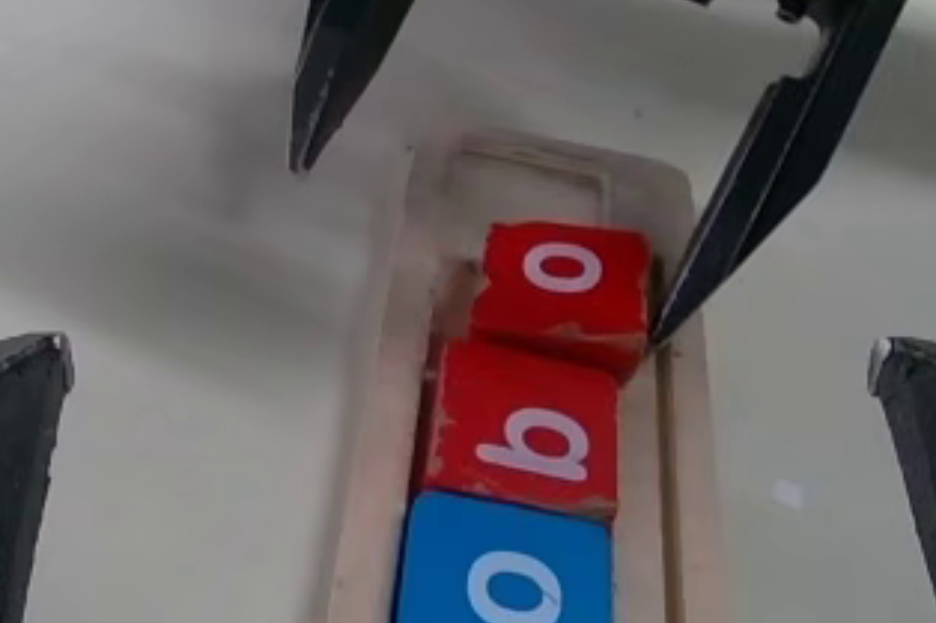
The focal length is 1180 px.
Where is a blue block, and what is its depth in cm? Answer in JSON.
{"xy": [502, 609], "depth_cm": 17.1}
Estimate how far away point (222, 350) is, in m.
0.203
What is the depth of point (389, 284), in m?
0.221
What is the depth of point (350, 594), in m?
0.172
